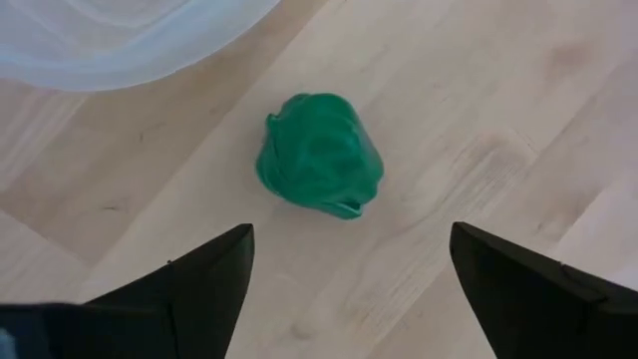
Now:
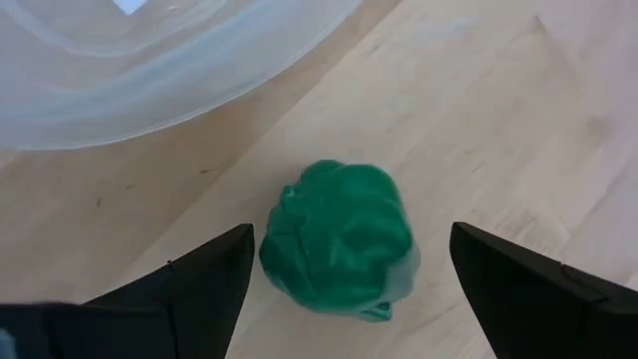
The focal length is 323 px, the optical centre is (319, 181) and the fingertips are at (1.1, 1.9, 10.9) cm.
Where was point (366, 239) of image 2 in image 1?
[325, 146]
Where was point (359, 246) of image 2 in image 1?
[320, 152]
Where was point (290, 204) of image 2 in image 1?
[271, 127]
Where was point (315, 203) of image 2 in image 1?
[286, 123]
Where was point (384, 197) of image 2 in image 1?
[341, 116]
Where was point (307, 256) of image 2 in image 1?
[280, 159]
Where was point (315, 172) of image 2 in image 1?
[292, 101]
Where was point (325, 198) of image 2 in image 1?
[295, 119]
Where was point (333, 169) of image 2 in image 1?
[303, 98]
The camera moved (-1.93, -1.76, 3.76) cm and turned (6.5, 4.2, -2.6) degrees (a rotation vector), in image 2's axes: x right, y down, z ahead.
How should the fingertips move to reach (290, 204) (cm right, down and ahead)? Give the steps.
Match in image 1: (271, 127)
Lens distortion: small
With the camera's turn undone = (271, 127) rotated by (-6.5, -4.2, 2.6) degrees = (249, 161)
Disparity in y = 161 − 204 = -43 px
Pixels from centre = 161 − 181 = -20 px
Depth = (focal length × move down − pixels from centre × move ahead) ÷ disparity = (323 × (-1.76) − (-20) × 3.76) ÷ (-43) = (-568.48 − (-75.2)) ÷ (-43) = -493.28 ÷ (-43) = 11.5 cm
Right of the camera = (x − centre x) × depth ÷ focal length = (290 − 319) × 11.5 ÷ 323 = -1.0 cm
Down from the camera = (y − centre y) × depth ÷ focal length = (204 − 181) × 11.5 ÷ 323 = 0.8 cm
From the fingertips = (right, down, depth) − fingertips = (-1.0, 0.8, 11.5) − (1.1, 1.9, 10.9) = (-2.1, -1.1, 0.6) cm
Would closing now pinch that exact spot? maybe
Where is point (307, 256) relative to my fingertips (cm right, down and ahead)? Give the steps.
Match in image 1: (280, 159)
Lens distortion: small
With the camera's turn undone = (280, 159) rotated by (-6.5, -4.2, 2.6) degrees = (256, 193)
Disparity in y = 193 − 256 = -63 px
Pixels from centre = 193 − 181 = 12 px
Depth = (focal length × move down − pixels from centre × move ahead) ÷ disparity = (323 × (-1.76) − 12 × 3.76) ÷ (-63) = (-568.48 − 45.12) ÷ (-63) = -613.6 ÷ (-63) = 9.7 cm
Right of the camera = (x − centre x) × depth ÷ focal length = (307 − 319) × 9.7 ÷ 323 = -0.4 cm
Down from the camera = (y − centre y) × depth ÷ focal length = (256 − 181) × 9.7 ÷ 323 = 2.3 cm
From the fingertips = (right, down, depth) − fingertips = (-0.4, 2.3, 9.7) − (1.1, 1.9, 10.9) = (-1.5, 0.4, -1.2) cm
Would closing now pinch that exact spot? yes
